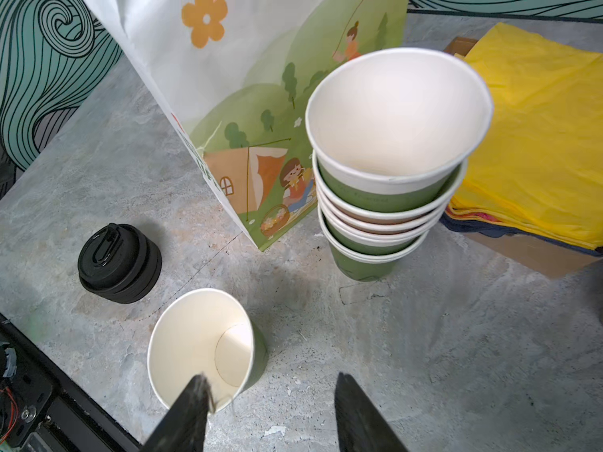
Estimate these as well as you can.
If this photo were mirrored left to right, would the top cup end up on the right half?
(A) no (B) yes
A
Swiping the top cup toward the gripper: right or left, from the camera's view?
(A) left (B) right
A
